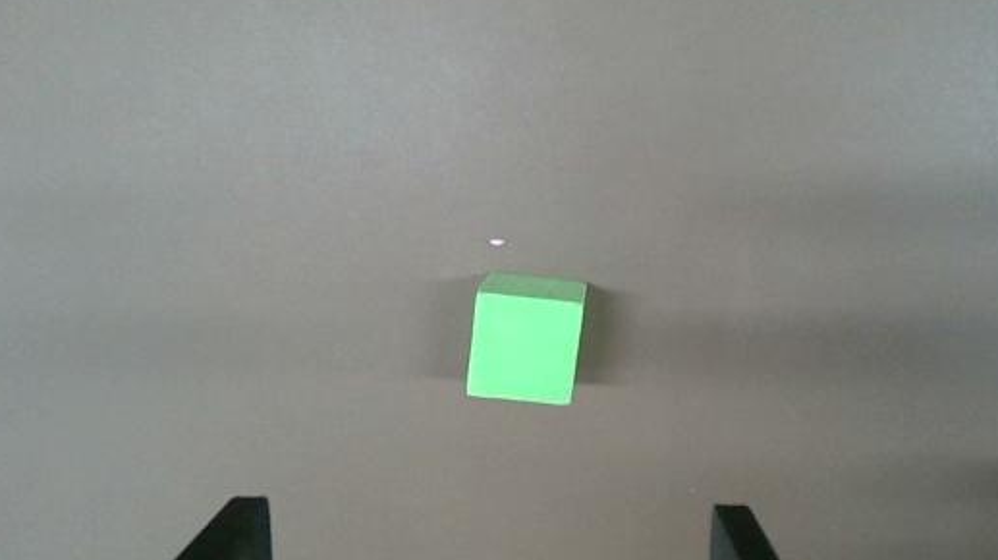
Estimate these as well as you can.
Q1. How wide is the green cube from the gripper's point of view in millimetres? Leave out the unit.
A1. 58

Q2. What's the distance from my viewpoint to the green cube in millimetres? Leave out the unit.
A2. 413

